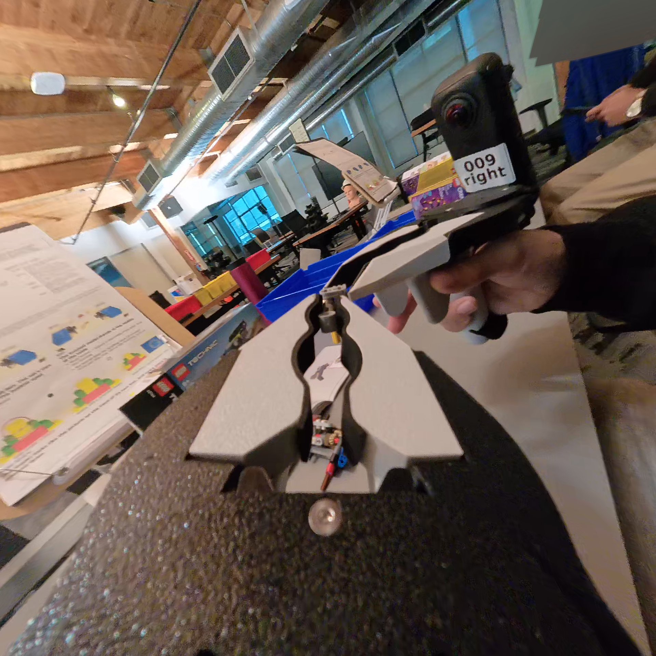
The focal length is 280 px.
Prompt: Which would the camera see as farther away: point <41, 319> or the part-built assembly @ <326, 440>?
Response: Point <41, 319>

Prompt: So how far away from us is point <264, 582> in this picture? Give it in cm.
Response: 4.3 centimeters

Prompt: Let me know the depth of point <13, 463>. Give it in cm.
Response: 36.1 centimeters

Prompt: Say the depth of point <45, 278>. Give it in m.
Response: 0.493 meters

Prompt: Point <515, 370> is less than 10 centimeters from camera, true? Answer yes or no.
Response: No

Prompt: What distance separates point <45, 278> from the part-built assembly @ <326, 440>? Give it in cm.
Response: 57.9 centimeters

